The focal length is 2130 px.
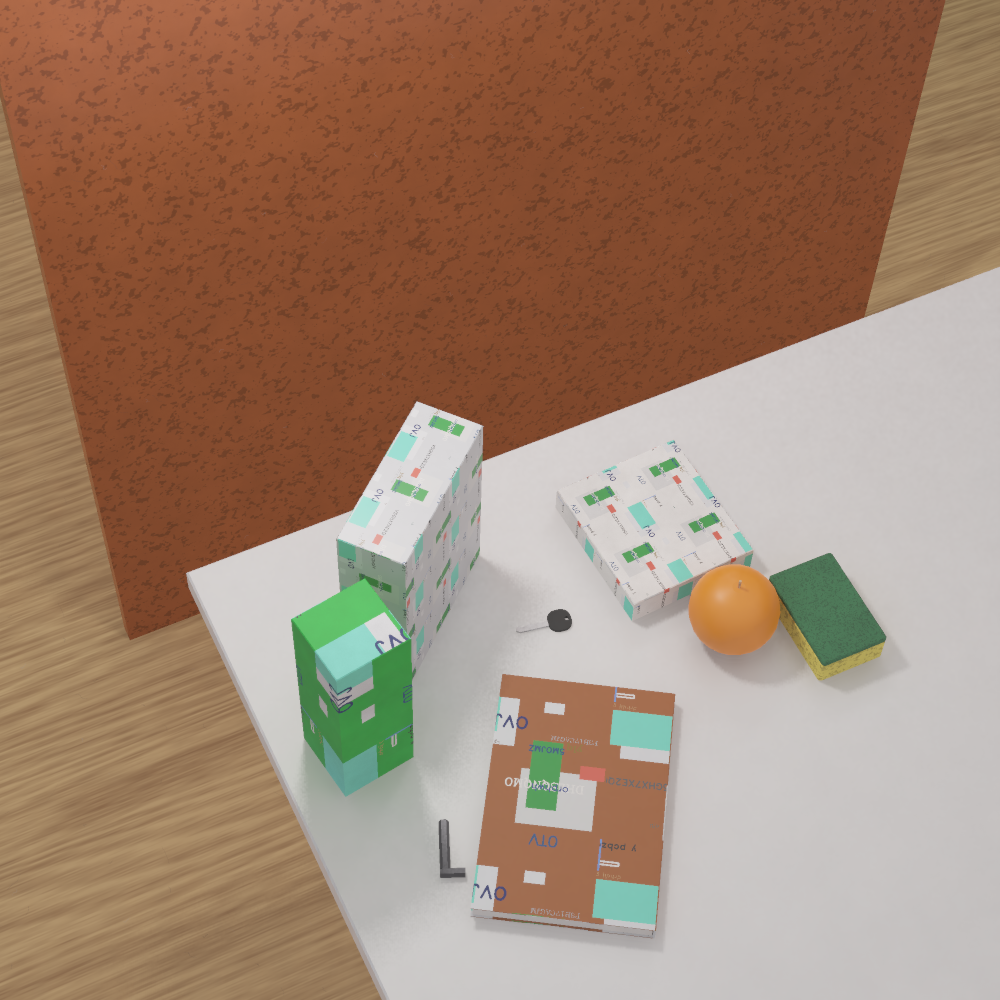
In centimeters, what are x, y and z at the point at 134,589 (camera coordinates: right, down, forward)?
(-44.0, 10.8, 256.8)

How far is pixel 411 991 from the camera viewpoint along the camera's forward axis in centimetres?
173.9

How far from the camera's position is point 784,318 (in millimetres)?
2755

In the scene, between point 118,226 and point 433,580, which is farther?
point 118,226

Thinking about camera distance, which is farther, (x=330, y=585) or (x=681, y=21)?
(x=681, y=21)

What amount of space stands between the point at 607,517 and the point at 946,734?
1.190 feet

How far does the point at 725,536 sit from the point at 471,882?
16.03 inches

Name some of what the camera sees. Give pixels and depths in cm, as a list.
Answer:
- book (575, 807): 181.8 cm

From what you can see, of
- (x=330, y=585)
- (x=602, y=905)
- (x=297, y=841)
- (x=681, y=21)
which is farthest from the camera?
(x=297, y=841)

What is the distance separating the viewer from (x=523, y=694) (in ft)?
6.17

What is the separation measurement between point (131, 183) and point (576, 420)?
84.3cm

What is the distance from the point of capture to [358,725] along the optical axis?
175.1 centimetres

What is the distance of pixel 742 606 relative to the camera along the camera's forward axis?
187.2 cm

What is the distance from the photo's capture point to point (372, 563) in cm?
175.3

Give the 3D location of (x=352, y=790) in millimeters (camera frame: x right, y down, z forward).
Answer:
(-127, 250, 1835)

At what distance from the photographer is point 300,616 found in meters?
1.71

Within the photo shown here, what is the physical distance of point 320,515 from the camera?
8.611ft

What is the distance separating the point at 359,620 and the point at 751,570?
39.0cm
